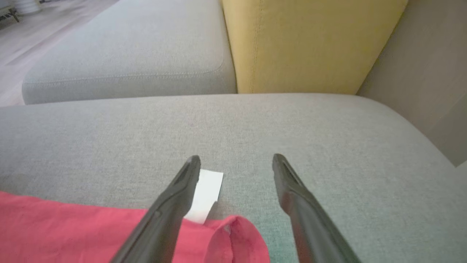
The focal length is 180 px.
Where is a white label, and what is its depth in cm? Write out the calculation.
Pixel: (209, 186)
Endpoints: (196, 222), (213, 171)
Apparent size = sqrt((213 - 196)^2 + (222 - 171)^2) = 54 px
True size ≈ 5.5 cm
Distance from the camera = focal length * true size / apparent size = 180 * 5.5 / 54 = 18.3 cm
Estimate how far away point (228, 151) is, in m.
0.22
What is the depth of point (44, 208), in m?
0.16
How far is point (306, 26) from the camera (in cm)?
32.0
